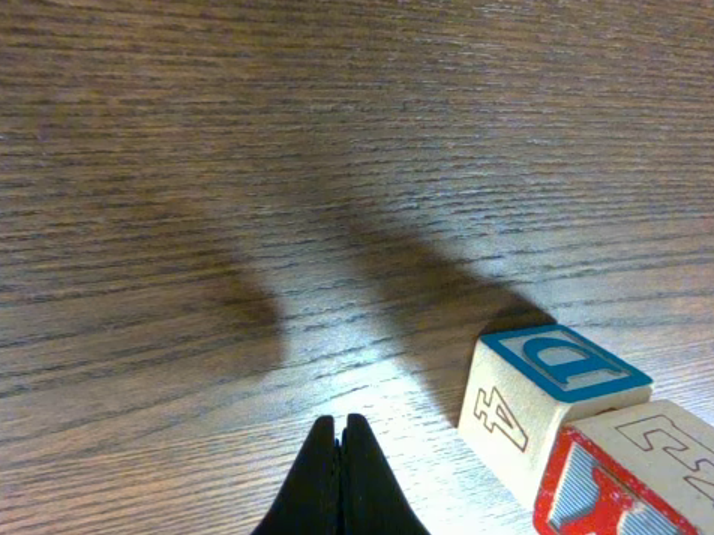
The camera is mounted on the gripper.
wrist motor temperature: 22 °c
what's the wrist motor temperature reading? 22 °c
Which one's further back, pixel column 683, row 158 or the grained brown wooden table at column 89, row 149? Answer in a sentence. In this photo, of pixel column 683, row 158 and the grained brown wooden table at column 89, row 149, the more distant one is pixel column 683, row 158.
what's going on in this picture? a dark pointed gripper is over a wood-grain surface, with a couple of toy alphabet blocks sitting at the lower right.
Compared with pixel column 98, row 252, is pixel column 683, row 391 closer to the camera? nope
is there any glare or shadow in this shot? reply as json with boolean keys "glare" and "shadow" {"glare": true, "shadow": true}
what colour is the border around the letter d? blue
